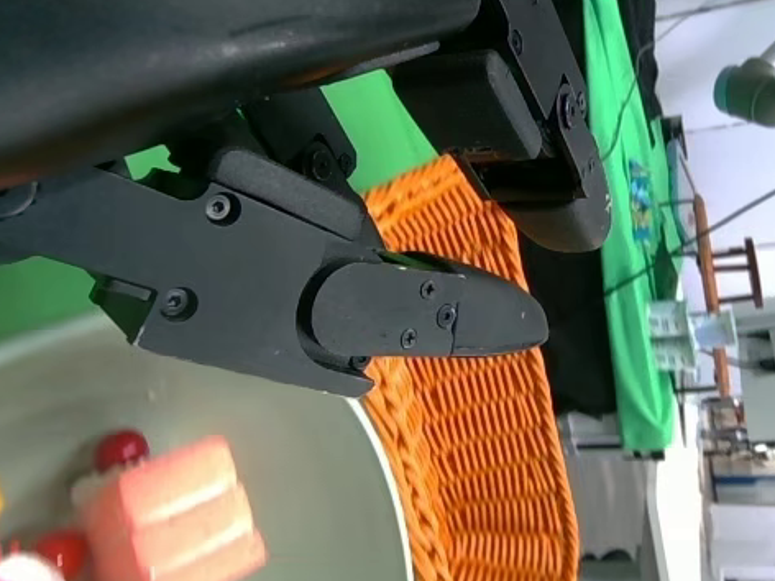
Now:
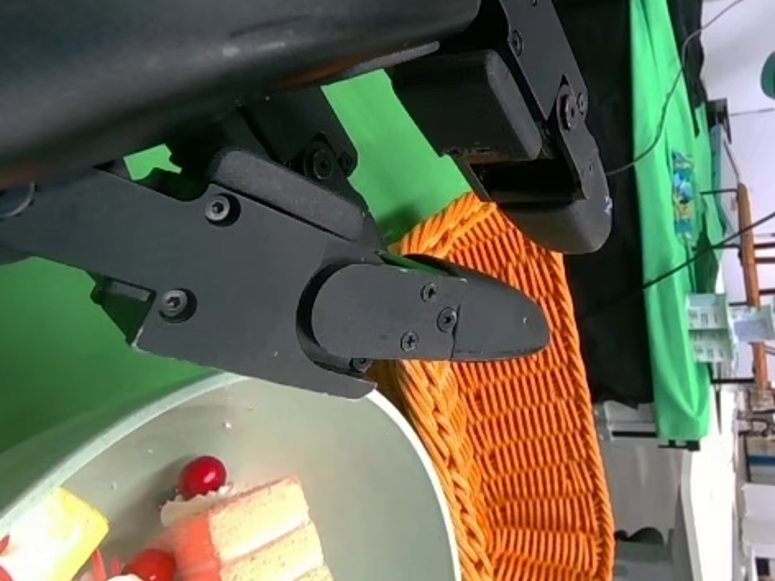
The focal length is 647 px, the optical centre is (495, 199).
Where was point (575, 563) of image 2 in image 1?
[539, 567]
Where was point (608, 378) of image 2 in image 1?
[571, 389]
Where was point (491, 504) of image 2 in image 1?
[450, 508]
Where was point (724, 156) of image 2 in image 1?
[681, 170]
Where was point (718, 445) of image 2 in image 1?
[683, 458]
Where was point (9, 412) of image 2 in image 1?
out of view
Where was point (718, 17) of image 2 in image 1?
[670, 31]
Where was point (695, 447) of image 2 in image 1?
[660, 456]
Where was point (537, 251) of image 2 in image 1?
[492, 240]
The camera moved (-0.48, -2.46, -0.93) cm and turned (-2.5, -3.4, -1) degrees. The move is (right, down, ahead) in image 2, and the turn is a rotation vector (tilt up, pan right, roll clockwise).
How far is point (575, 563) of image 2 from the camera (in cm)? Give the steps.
Match in image 1: (539, 567)
Lens distortion: small
Without the rotation = (539, 567) rotated by (2.5, 3.4, 1) degrees = (570, 533)
Parallax in y = 533 - 563 = -30 px
Pixels from centre = 533 - 199 = 334 px
Depth = (focal length × move down - pixels from centre × move ahead) / parallax = (647 × (-2.46) - 334 × (-0.93)) / (-30) = (-1591.62 - (-310.62)) / (-30) = -1281 / (-30) = 42.7 cm
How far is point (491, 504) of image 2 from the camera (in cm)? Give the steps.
Match in image 1: (450, 508)
Lens distortion: small
Without the rotation = (450, 508) rotated by (2.5, 3.4, 1) degrees = (484, 473)
Parallax in y = 473 - 504 = -31 px
Pixels from centre = 473 - 199 = 274 px
Depth = (focal length × move down - pixels from centre × move ahead) / parallax = (647 × (-2.46) - 274 × (-0.93)) / (-31) = (-1591.62 - (-254.82)) / (-31) = -1336.8 / (-31) = 43.1 cm
